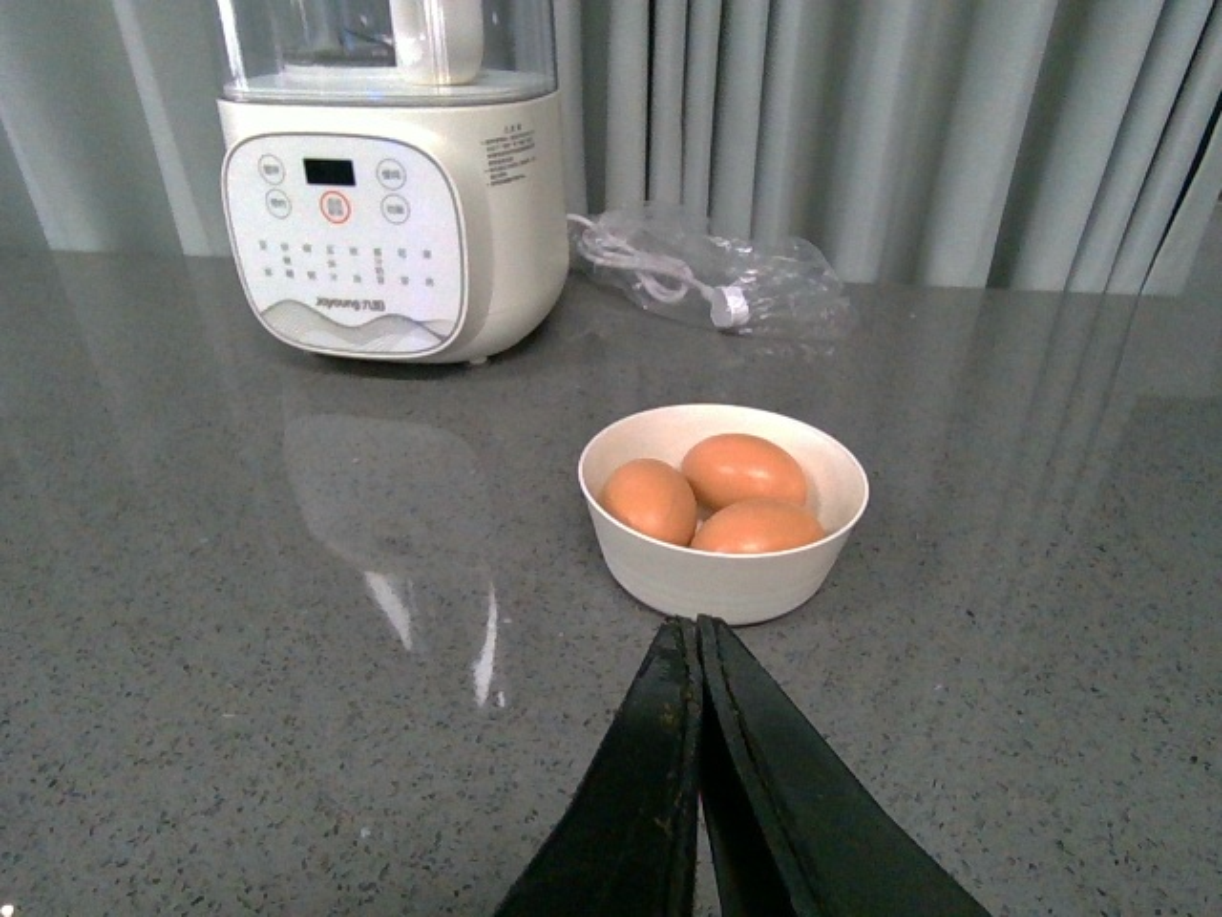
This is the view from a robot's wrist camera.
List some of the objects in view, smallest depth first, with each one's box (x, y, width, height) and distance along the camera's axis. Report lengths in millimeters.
white bowl: [579, 403, 290, 222]; 285 mm
brown egg: [691, 499, 134, 55]; 287 mm
brown egg: [600, 458, 97, 88]; 309 mm
brown egg: [682, 434, 126, 76]; 336 mm
white egg cooker: [218, 0, 351, 363]; 422 mm
white power cord: [567, 214, 183, 115]; 622 mm
clear plastic bag: [569, 203, 284, 139]; 626 mm

